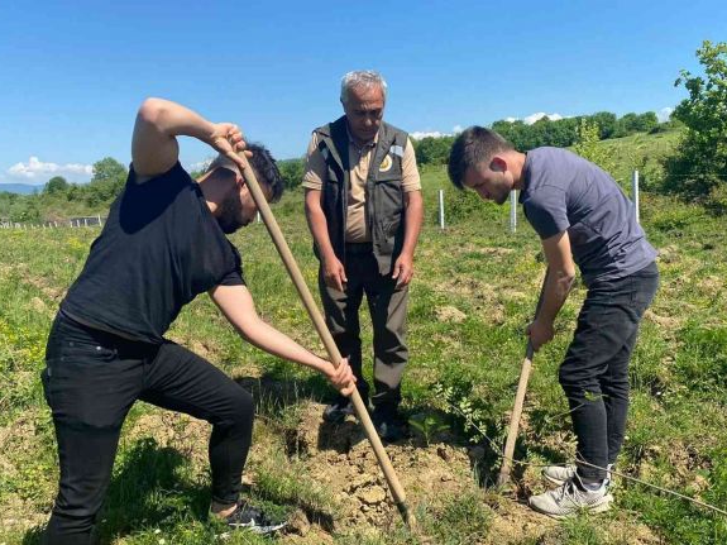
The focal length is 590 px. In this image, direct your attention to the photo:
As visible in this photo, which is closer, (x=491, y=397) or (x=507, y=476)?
(x=507, y=476)

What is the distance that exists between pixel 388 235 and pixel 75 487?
2.20 meters

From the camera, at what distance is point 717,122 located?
17.2 meters

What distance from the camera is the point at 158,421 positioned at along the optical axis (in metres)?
4.02

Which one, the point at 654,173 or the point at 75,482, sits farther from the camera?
the point at 654,173

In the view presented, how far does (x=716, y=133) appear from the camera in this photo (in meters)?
17.1

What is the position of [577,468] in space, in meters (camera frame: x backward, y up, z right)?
(-2.97, -1.01, 1.10)

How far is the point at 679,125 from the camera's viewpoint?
139 feet

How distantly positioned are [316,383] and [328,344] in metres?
2.10

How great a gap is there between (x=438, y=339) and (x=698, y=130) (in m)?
16.4

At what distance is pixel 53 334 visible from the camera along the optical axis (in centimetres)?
233

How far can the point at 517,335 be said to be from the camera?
224 inches

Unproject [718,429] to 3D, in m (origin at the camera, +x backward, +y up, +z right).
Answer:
(-3.62, -1.00, 2.26)

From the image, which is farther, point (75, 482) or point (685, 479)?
point (685, 479)

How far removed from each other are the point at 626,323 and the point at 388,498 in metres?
1.63

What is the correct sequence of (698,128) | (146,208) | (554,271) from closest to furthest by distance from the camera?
(146,208) < (554,271) < (698,128)

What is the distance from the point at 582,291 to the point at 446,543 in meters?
5.61

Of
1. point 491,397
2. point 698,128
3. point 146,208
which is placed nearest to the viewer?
point 146,208

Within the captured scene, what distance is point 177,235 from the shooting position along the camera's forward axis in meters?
2.30

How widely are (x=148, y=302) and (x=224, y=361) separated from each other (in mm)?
3147

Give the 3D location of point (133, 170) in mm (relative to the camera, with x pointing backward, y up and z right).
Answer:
(-2252, 384, -861)

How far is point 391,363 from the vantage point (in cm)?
391

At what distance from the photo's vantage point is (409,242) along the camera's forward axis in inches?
146
